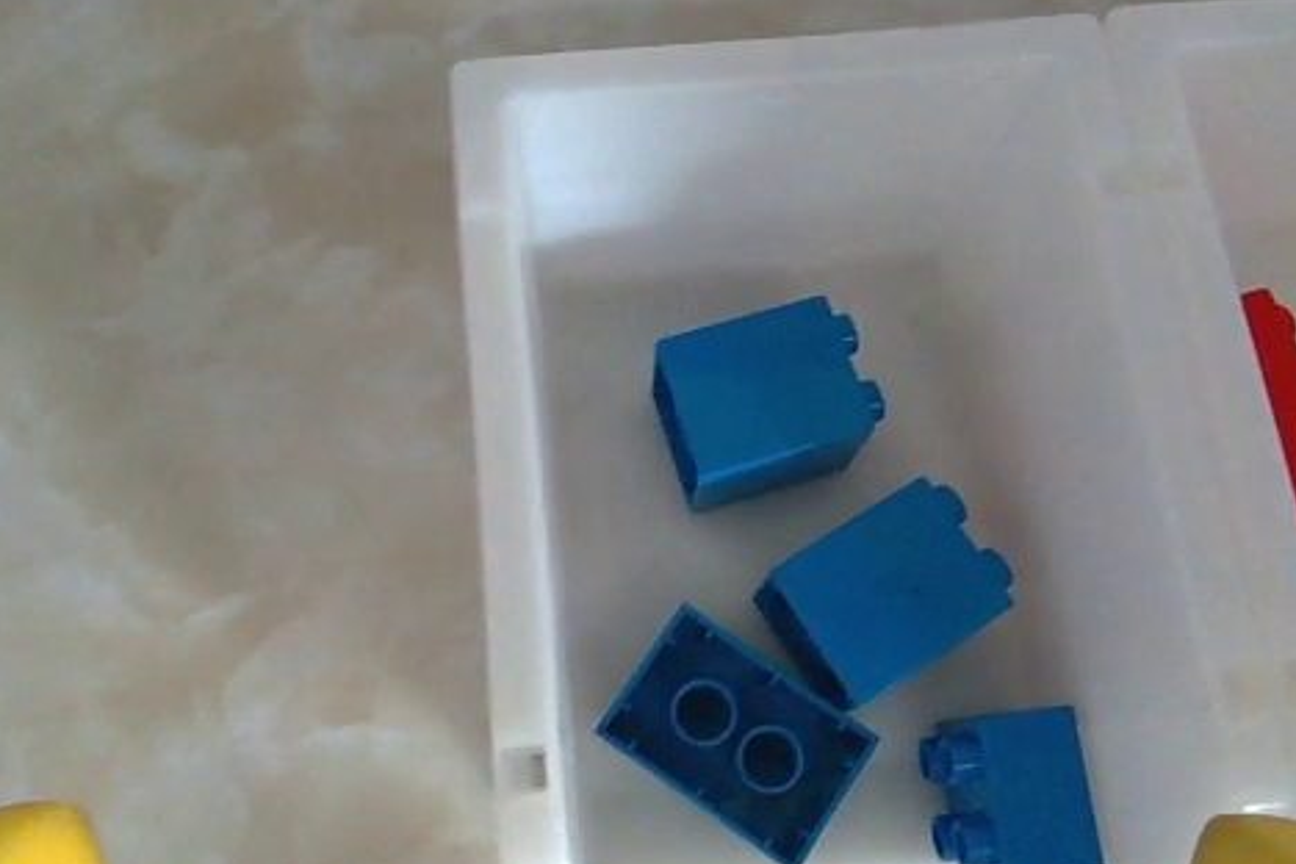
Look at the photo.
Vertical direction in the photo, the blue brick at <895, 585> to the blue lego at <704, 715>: down.
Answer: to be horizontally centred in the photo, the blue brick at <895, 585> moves left.
